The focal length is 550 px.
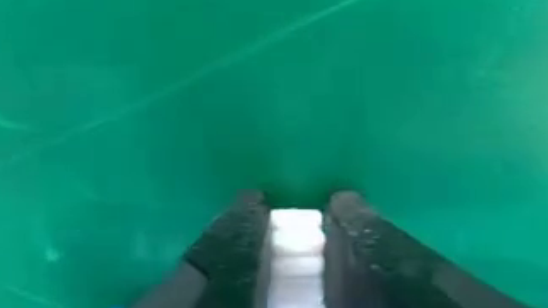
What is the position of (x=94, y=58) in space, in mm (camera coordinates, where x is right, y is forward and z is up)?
(-29, 88, 15)

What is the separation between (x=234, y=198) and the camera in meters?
0.106

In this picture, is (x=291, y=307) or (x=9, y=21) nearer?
(x=9, y=21)

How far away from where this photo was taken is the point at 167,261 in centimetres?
11.5

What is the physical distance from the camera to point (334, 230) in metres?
0.092

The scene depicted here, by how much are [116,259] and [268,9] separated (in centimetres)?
6.2

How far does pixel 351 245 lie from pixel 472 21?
0.039 meters

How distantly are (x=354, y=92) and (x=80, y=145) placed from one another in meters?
0.049

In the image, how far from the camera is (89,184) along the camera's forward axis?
103 millimetres

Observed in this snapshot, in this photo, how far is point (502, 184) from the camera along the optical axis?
0.346 ft

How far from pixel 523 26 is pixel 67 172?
8.2 cm

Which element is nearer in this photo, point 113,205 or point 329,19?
point 329,19

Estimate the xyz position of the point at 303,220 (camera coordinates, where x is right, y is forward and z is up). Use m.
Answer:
(0.005, 0.103, -0.012)

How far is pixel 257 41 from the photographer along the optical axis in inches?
3.43

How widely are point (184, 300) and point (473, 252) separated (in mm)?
73

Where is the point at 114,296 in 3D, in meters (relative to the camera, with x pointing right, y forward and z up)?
(-0.035, 0.120, -0.031)

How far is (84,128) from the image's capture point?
95 millimetres

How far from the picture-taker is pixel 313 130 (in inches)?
3.82

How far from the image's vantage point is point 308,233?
0.102 metres

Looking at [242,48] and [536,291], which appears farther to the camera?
[536,291]

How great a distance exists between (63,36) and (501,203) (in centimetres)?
8.5
